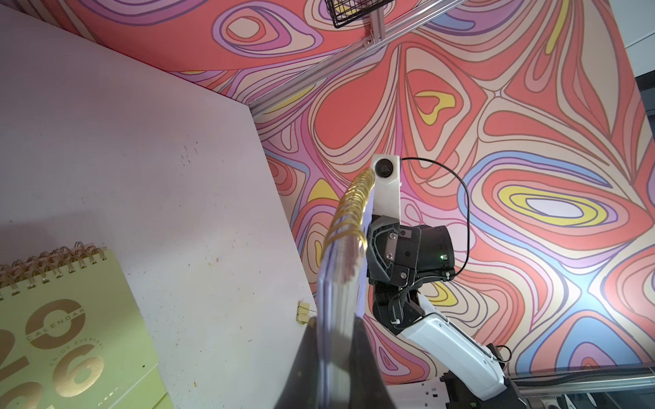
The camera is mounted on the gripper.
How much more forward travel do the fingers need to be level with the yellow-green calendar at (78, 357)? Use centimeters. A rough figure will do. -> approximately 7 centimeters
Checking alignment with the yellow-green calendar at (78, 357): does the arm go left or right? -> left
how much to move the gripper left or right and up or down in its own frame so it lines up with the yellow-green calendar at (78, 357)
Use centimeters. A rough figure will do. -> left: 23 centimeters; down: 13 centimeters
